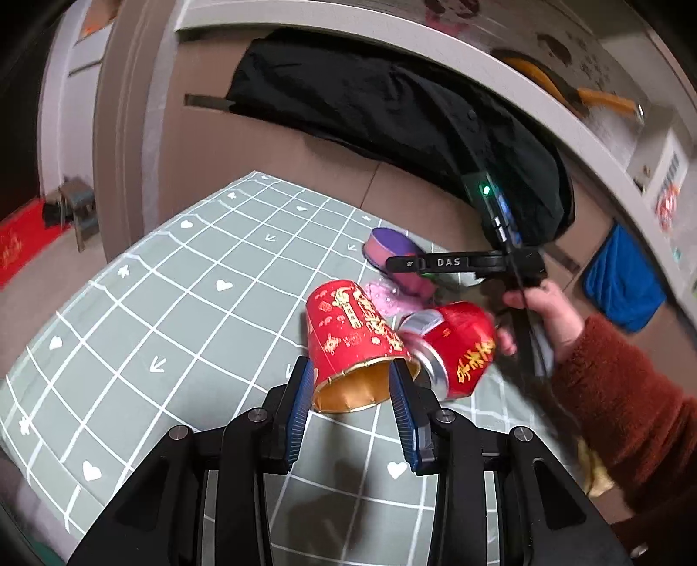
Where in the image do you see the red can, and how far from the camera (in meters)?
[458, 348], 0.191 meters

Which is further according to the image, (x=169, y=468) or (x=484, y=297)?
(x=484, y=297)

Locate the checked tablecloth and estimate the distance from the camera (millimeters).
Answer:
(174, 314), 185 millimeters

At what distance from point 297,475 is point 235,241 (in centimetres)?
23.9

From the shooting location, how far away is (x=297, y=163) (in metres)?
0.421

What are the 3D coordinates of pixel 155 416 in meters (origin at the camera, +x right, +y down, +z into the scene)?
(-0.125, 0.079, 0.126)

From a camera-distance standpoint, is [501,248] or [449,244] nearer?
[501,248]

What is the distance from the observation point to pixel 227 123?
39.3 centimetres

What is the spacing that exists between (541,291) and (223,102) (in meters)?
0.583

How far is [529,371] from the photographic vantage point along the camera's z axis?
0.221 meters

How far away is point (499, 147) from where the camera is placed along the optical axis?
311 millimetres

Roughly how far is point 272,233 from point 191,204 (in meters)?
0.367

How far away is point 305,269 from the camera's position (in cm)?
28.2

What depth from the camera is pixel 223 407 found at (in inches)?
5.98

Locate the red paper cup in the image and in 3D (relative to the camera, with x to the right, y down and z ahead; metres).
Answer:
[353, 348], at (0.002, 0.031, 0.154)

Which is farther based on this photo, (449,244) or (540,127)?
(449,244)

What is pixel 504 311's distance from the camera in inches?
9.46

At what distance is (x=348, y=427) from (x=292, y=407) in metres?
0.109

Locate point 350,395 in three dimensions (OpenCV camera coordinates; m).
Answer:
(0.000, 0.076, 0.191)

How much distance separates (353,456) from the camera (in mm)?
159
